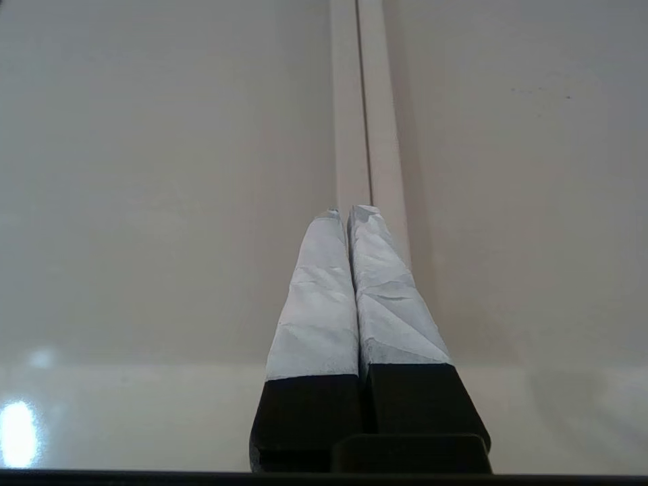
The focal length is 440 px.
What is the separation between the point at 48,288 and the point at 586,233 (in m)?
0.192

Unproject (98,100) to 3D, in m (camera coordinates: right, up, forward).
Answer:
(-0.093, 0.059, 0.178)

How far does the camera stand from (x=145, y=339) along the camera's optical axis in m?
0.143

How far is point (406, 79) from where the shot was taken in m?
0.182

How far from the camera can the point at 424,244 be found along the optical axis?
0.158 meters

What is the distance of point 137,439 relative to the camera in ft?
0.431

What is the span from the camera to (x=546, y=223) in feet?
0.531

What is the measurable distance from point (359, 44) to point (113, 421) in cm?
16.3

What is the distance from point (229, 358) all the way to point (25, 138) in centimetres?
12.3

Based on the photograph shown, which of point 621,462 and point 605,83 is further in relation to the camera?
point 605,83

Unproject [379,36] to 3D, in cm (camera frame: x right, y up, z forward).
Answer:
(2.2, 8.3, 17.7)

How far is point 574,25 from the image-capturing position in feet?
0.641

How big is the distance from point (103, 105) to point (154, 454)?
13.5 centimetres

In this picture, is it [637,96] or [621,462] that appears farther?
[637,96]

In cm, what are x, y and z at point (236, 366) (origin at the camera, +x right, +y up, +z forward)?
(-2.8, -4.0, 14.1)

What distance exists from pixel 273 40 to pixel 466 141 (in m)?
0.093

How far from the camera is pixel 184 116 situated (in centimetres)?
17.6

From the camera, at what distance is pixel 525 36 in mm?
192

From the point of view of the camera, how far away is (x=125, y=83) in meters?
0.181
